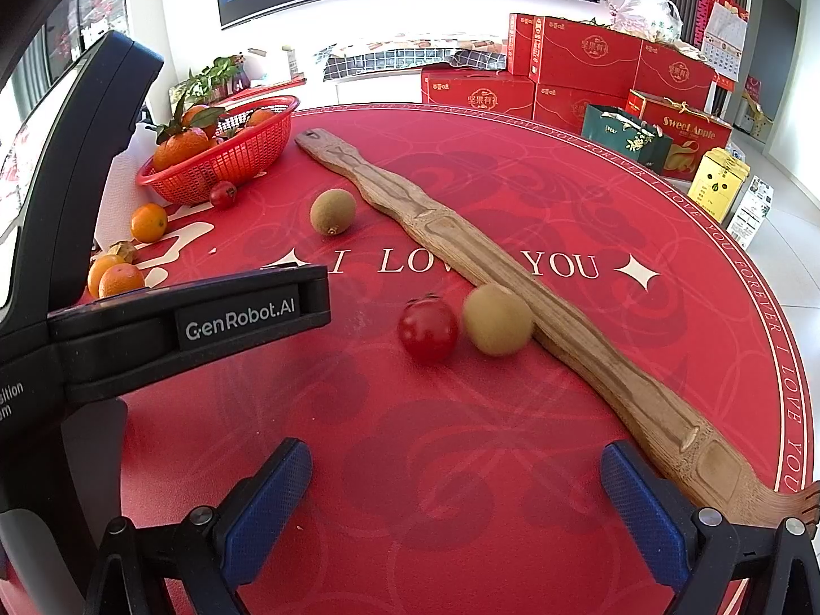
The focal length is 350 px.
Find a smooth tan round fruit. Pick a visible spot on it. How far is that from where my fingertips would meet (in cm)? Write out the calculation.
Where the fingertips would meet: at (458, 438), depth ≈ 12.9 cm
Smooth tan round fruit: at (497, 319), depth ≈ 12.5 cm
Ahead = object depth - fingertip depth = 12.5 - 12.9 = -0.4 cm
Right of the fingertips ≈ 1.4 cm
Down from the fingertips ≈ -4.5 cm
Total distance = √(ahead² + right² + down²) = √((-0.4)² + 1.4² + (-4.5)²) = 4.7 cm
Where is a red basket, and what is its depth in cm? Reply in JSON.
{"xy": [186, 183], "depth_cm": 19.4}
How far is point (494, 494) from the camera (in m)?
0.11
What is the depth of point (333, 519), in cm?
10.1
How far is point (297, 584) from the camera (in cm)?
8.6
